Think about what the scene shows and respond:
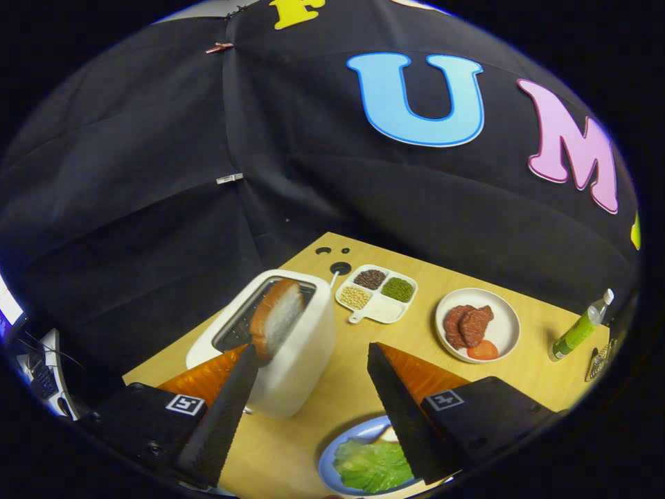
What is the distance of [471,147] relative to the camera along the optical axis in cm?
38.8

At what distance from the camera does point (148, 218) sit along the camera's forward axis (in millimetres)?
528

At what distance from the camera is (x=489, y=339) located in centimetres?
33.7

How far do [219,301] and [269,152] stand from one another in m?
0.699

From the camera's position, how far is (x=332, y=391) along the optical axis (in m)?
0.291

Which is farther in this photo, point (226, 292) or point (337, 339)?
point (226, 292)

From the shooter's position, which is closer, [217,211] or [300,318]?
[300,318]

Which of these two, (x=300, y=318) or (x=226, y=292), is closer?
(x=300, y=318)

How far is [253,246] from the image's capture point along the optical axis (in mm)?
932

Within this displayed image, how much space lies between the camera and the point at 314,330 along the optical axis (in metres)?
0.241

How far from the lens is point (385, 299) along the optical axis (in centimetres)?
45.0

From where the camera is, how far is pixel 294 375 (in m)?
0.205

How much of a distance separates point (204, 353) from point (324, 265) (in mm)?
428

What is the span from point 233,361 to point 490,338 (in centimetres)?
46.1

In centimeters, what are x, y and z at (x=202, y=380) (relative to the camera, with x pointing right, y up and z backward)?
(-6.3, -7.5, -8.1)

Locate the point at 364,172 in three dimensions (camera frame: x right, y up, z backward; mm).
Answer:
(91, 241, -590)

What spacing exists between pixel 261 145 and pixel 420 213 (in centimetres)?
59.0

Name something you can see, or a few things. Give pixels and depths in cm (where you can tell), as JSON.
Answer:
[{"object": "white plate", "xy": [506, 326]}, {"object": "blue plate", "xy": [330, 457]}, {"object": "toaster", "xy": [295, 360], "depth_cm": 20.0}, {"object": "green bottle", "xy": [578, 331]}, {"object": "table", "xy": [342, 392], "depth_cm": 29.0}, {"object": "divided tray", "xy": [377, 310], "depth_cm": 43.2}]
